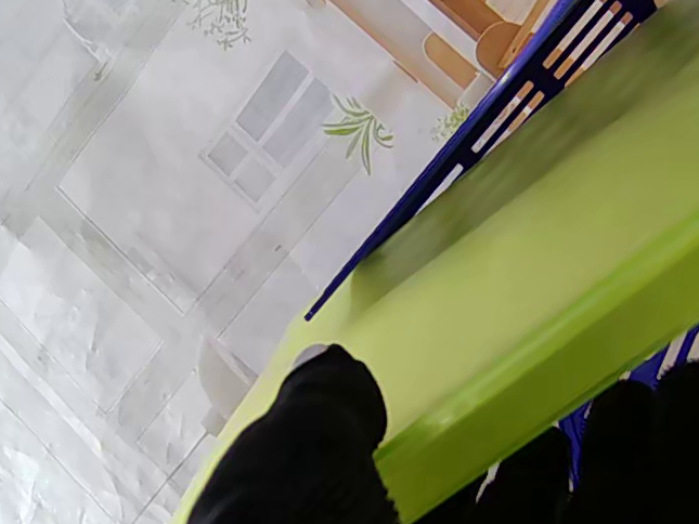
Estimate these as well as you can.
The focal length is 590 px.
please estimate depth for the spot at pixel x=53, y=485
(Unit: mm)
795mm, roughly.
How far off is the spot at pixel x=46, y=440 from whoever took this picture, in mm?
Maybe 792mm.
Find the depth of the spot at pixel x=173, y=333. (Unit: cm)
Approximately 71.3cm.
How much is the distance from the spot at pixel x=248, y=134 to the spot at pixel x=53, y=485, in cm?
My estimate is 50.7cm.
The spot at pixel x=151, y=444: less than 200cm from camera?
Yes
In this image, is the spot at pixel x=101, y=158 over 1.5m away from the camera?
No
